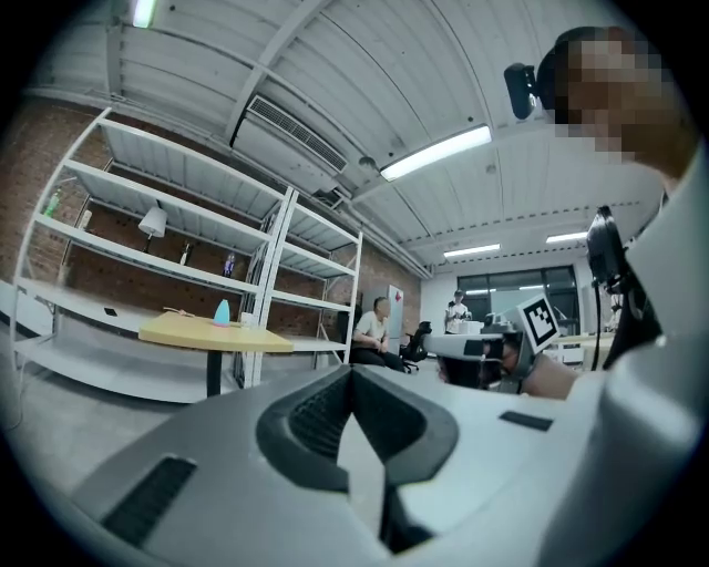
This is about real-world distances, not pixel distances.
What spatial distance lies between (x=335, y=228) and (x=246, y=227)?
3.051 ft

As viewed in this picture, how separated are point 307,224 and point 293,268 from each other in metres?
0.58

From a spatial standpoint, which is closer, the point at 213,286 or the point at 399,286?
the point at 213,286

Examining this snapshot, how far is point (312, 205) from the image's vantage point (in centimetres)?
238.2

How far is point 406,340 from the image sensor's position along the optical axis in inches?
163.03

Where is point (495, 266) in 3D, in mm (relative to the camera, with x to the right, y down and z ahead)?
(4088, -502, 3988)

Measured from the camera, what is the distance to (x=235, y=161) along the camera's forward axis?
1526 millimetres

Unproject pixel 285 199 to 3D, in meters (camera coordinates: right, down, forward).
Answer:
(-0.622, -0.755, 1.351)

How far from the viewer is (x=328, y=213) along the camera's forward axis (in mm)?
2622

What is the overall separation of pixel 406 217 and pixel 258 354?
3.16 meters

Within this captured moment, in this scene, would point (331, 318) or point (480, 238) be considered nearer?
point (331, 318)

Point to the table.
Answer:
[216,329]

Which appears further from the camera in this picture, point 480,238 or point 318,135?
point 480,238

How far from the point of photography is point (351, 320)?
1843mm

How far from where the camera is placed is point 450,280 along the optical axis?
190.75 inches

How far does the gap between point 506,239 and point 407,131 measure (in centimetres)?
339.5

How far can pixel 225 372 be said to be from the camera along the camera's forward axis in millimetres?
1250

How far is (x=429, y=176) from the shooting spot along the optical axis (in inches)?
79.35
